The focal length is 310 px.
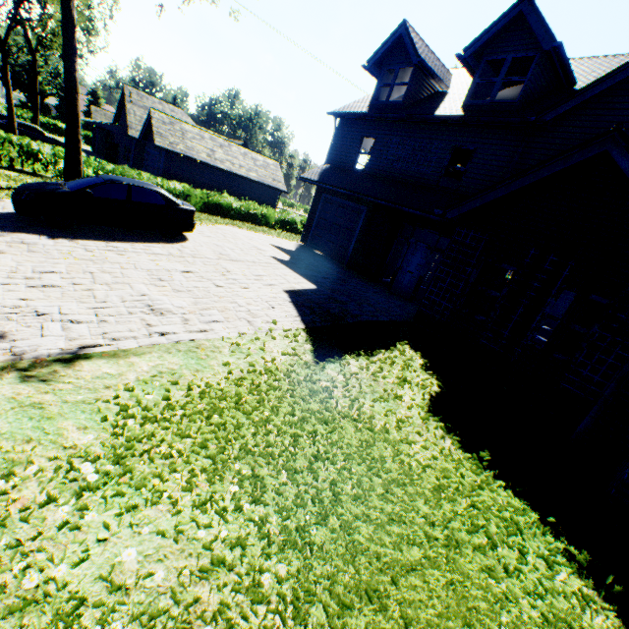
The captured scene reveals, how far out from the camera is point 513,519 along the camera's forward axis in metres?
3.80

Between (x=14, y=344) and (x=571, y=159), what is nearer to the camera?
(x=14, y=344)

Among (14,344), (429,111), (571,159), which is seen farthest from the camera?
(429,111)

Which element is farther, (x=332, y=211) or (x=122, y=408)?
(x=332, y=211)

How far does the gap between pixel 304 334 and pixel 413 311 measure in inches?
236

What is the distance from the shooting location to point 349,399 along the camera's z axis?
5.38 m

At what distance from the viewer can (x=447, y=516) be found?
380 cm

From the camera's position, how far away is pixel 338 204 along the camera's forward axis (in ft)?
54.1

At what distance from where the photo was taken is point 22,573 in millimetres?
2275

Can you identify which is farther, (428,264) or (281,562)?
(428,264)

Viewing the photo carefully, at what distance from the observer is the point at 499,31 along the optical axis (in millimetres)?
10891

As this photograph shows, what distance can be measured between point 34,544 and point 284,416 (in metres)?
2.82

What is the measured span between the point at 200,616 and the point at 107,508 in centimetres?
120

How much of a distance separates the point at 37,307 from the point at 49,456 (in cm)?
343

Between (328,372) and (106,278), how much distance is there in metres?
5.36

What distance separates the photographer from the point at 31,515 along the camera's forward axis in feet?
8.73

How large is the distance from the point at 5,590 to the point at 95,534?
55 centimetres

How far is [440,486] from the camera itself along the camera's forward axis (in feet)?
13.6

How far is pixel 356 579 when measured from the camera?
2.88 meters

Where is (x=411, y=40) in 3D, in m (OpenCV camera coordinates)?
(4.00, -11.30, 12.98)

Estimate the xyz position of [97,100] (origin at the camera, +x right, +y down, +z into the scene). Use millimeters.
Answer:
(-41365, -40802, 60031)

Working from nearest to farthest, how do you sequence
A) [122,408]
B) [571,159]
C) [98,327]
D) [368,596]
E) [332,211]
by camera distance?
[368,596], [122,408], [98,327], [571,159], [332,211]

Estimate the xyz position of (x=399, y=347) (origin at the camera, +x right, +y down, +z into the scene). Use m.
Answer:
(1.99, 0.77, 7.38)
